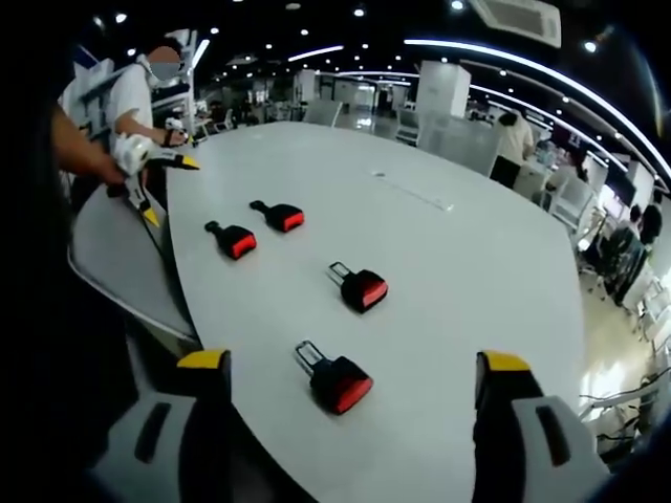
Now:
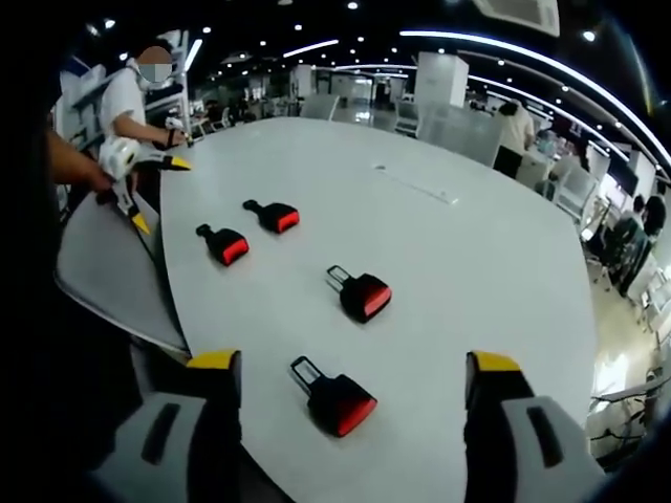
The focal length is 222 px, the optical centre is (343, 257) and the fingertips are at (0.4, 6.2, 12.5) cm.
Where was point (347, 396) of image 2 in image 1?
[346, 376]
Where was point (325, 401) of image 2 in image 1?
[326, 381]
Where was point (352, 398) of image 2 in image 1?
[351, 378]
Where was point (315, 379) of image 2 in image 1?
[317, 361]
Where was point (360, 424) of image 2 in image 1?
[358, 403]
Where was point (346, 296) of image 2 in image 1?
[346, 289]
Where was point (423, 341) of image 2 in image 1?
[416, 331]
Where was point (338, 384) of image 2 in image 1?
[338, 365]
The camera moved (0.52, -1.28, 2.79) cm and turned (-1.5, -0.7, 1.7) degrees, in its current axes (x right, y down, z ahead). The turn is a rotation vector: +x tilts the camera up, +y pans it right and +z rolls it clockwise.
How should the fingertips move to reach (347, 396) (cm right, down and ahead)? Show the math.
Same point in image 1: (346, 376)
Lens distortion: too large to triangulate
Estimated depth ≈ 16.6 cm
Right of the camera ≈ 0.4 cm
Down from the camera ≈ 12.2 cm
From the fingertips = (right, down, depth) − fingertips = (0.4, 12.2, 16.6) − (0.4, 6.2, 12.5) = (0.0, 6.0, 4.1) cm
Between the fingers? no
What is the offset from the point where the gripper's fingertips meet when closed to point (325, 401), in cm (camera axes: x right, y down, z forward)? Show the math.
Same point in image 1: (326, 381)
Lens distortion: too large to triangulate
Estimated depth ≈ 16.4 cm
Right of the camera ≈ -1.5 cm
Down from the camera ≈ 12.6 cm
From the fingertips = (right, down, depth) − fingertips = (-1.5, 12.6, 16.4) − (0.4, 6.2, 12.5) = (-1.9, 6.4, 3.9) cm
Between the fingers? no
